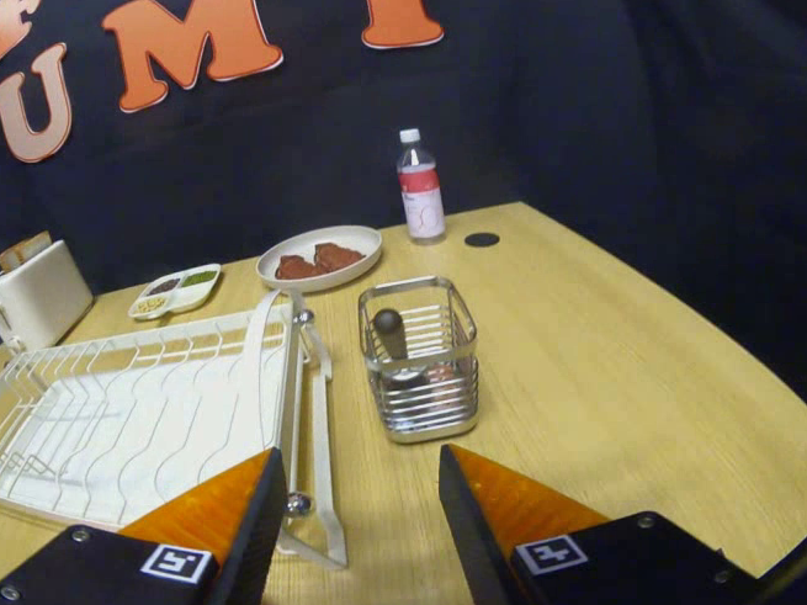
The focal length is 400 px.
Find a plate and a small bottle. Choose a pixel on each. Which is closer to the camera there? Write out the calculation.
Plate: at (360, 238), depth ≈ 64.7 cm
Small bottle: at (415, 166), depth ≈ 55.9 cm
Depths: 55.9 < 64.7
Closer to the camera: small bottle
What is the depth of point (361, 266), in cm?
54.2
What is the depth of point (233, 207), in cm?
76.6
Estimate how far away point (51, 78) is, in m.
0.581
